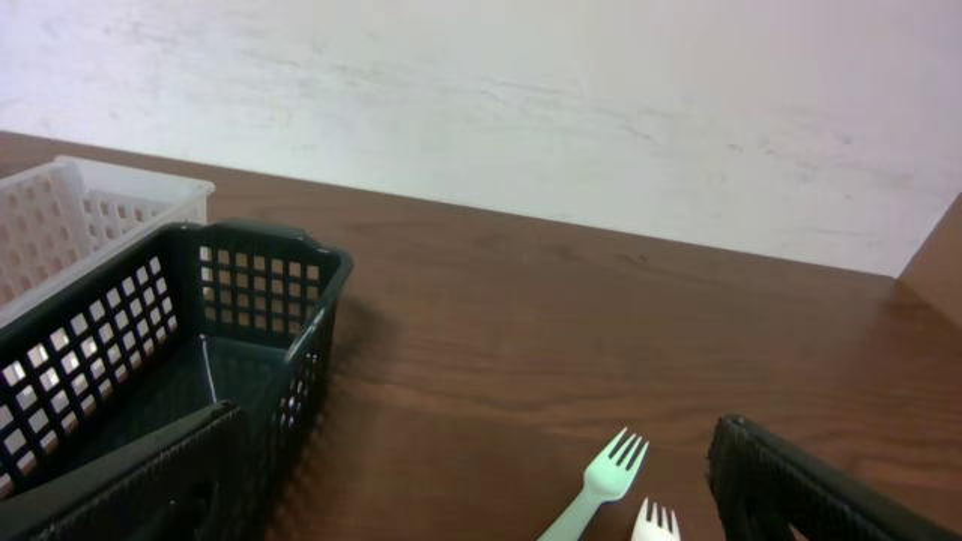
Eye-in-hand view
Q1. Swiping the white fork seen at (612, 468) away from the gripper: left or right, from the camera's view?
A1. right

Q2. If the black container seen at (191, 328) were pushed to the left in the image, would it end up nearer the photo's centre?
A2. no

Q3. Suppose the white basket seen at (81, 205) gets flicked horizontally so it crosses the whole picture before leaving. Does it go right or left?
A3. right

